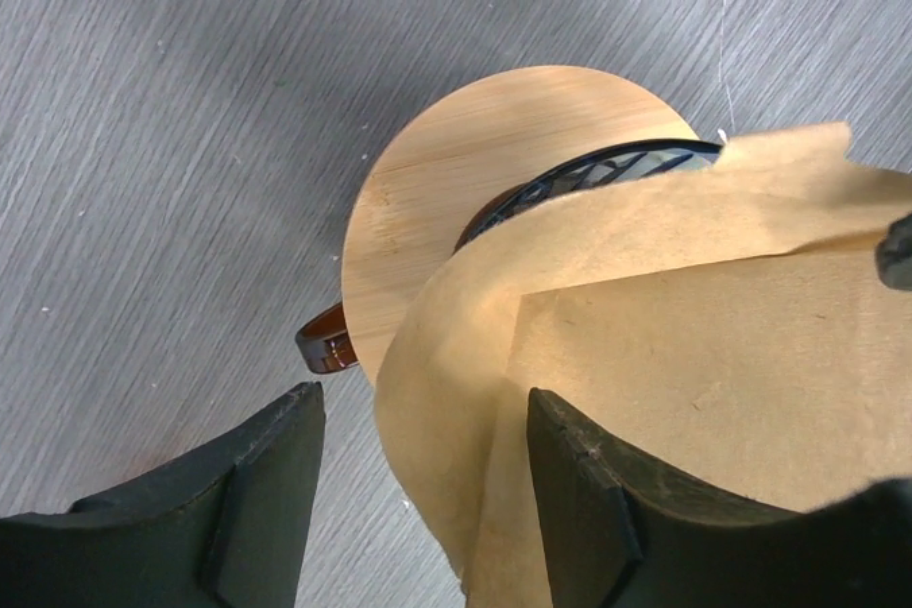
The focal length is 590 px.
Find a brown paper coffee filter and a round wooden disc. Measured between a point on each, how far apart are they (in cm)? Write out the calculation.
Brown paper coffee filter: at (673, 297), depth ≈ 13.1 cm
Round wooden disc: at (530, 117), depth ≈ 15.7 cm
Gap in the image plane ≈ 5.7 cm
Depth gap = 15.7 - 13.1 = 2.6 cm
Distance = √(gap in the image plane² + depth gap²) = √(5.7² + 2.6²) = 6.3 cm
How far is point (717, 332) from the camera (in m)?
0.130
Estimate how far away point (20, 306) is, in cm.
24.0
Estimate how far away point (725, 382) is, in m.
0.134
